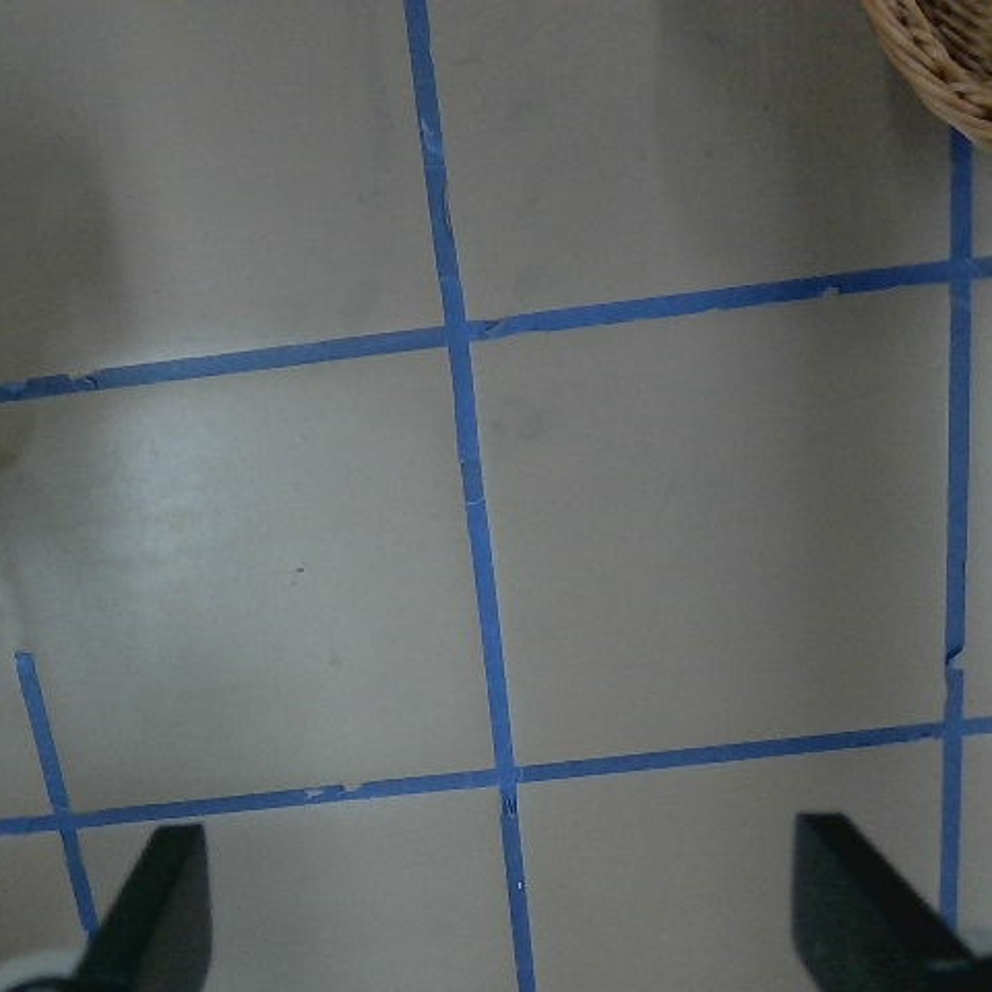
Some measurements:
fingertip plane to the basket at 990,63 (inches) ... 11
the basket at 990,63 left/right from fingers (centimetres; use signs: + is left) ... -23
